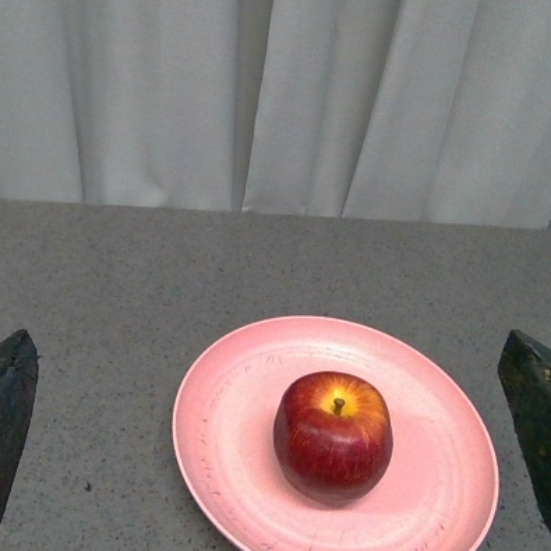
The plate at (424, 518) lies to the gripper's right.
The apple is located 265 millimetres from the end effector's fingertips.
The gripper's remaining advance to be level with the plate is 149 millimetres.
